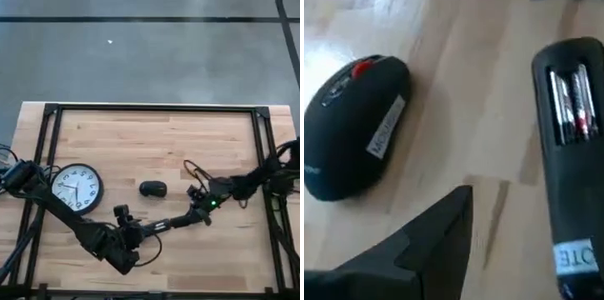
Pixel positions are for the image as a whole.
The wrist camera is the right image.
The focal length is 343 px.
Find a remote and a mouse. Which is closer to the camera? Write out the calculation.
Remote: pixel (580, 161), depth ≈ 15.9 cm
Mouse: pixel (352, 123), depth ≈ 20.3 cm
Compare the depths: 15.9 < 20.3
Closer: remote
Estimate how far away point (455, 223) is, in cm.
7.9
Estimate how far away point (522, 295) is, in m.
0.17
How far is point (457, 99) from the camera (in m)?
0.22
